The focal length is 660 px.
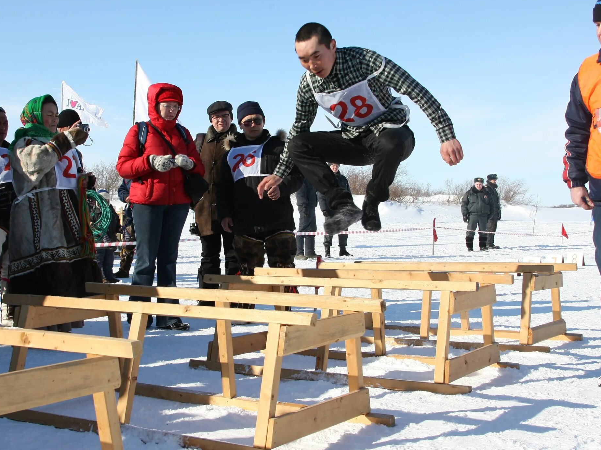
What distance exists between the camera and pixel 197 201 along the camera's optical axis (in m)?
5.65

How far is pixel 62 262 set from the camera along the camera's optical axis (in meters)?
4.75

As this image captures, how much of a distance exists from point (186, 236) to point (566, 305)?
54.4 feet

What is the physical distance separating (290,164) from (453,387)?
6.44 feet

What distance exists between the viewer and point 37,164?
4.58 meters

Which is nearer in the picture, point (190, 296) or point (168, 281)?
point (190, 296)

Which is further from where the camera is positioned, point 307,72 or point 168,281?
point 168,281

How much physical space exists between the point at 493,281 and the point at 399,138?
1069 millimetres

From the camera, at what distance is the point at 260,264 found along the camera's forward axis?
6.11 m

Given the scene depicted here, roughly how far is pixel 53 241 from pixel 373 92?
2.50 m

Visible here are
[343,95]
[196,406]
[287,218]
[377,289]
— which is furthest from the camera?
[287,218]

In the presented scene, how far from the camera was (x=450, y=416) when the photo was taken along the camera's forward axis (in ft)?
10.4

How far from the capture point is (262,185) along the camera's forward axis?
15.7 feet

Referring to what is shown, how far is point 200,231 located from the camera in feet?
21.5

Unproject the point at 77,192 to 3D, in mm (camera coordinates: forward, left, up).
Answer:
(4966, 1688, 248)

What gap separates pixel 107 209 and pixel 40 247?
1.92 m

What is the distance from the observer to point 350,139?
4.47m

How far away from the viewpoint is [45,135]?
4.93 meters

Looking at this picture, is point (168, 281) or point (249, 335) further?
point (168, 281)

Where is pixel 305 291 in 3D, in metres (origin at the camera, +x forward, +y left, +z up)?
(8.74, -0.07, -0.87)

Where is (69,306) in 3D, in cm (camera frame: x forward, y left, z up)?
(341, 120, -42)

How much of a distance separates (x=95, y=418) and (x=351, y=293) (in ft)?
17.6

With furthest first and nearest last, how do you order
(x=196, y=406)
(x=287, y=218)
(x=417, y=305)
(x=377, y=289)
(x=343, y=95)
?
(x=417, y=305) > (x=287, y=218) > (x=377, y=289) > (x=343, y=95) > (x=196, y=406)
